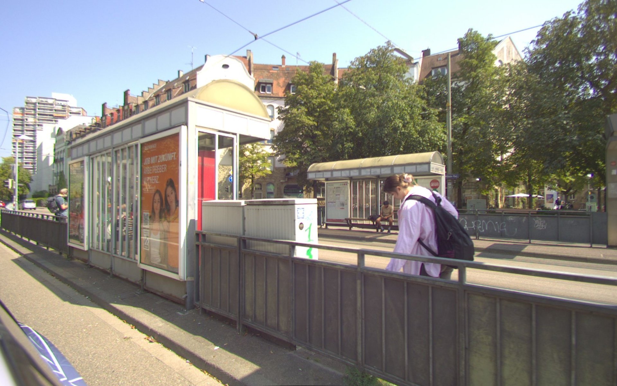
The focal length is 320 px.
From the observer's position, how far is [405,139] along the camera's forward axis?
69.0 ft

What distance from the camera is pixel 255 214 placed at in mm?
3220

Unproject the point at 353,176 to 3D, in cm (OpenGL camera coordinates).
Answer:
(186, 57, -1212)

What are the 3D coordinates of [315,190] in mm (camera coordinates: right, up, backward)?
(1088, 124, -29099)

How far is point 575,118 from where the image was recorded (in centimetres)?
1543

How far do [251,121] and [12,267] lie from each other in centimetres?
684

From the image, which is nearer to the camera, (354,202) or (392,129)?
(354,202)

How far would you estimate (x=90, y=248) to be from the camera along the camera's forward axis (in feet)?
21.1

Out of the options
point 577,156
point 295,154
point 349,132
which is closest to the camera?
point 577,156

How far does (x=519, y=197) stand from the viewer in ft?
128

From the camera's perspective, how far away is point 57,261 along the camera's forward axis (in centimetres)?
745

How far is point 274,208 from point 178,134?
1.82m

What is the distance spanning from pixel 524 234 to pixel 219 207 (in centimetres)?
984

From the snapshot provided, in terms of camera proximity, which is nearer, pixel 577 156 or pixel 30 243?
pixel 30 243

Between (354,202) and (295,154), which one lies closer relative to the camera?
(354,202)

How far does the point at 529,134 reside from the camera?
15873mm

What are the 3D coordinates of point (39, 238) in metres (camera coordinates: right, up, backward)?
(-7.87, -1.35, -9.55)

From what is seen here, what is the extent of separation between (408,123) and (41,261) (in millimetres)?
23000

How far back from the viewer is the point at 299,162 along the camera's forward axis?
2702cm

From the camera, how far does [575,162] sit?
17.0m

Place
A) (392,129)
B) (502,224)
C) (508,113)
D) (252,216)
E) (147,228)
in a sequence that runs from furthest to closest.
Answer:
1. (392,129)
2. (508,113)
3. (502,224)
4. (147,228)
5. (252,216)

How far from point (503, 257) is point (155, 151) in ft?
26.9

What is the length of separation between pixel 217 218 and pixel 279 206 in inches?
37.7
